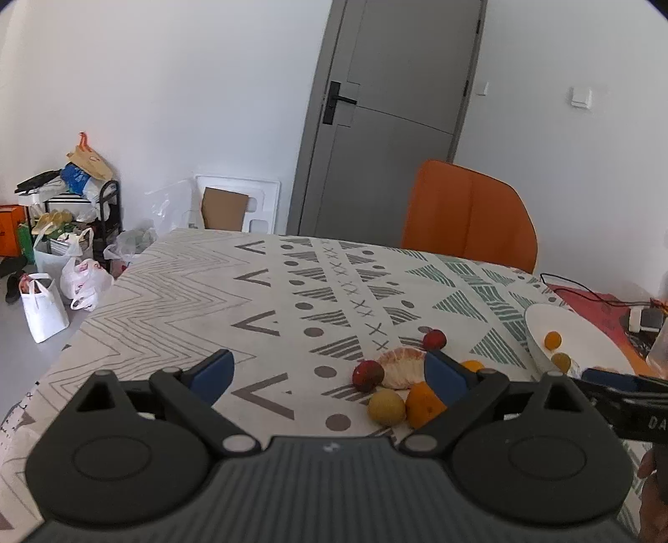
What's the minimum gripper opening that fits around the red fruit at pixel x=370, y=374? About 1.0 inches
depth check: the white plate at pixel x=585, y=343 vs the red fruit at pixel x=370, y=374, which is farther The white plate
